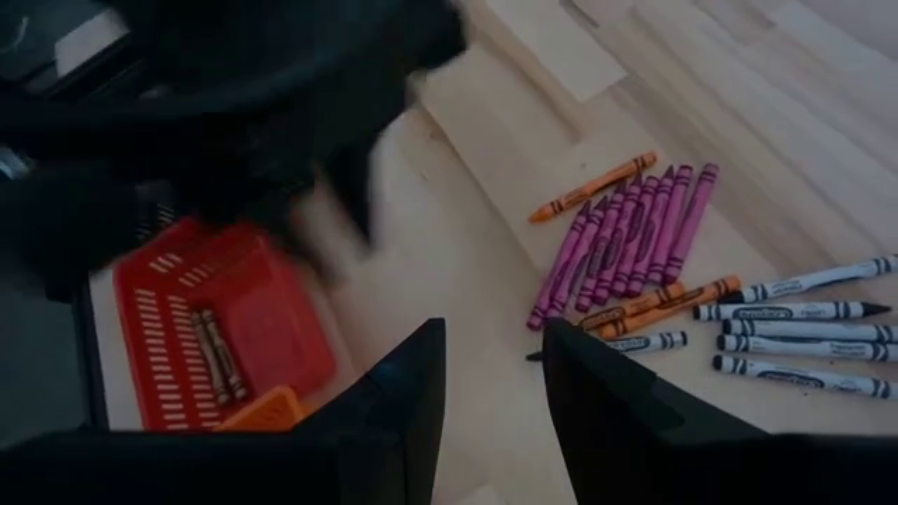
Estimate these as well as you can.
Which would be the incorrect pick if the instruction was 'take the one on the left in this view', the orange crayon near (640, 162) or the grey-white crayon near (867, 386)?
the grey-white crayon
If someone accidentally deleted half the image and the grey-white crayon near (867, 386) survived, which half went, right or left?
left
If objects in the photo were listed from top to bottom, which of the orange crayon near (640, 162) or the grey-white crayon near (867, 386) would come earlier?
the orange crayon
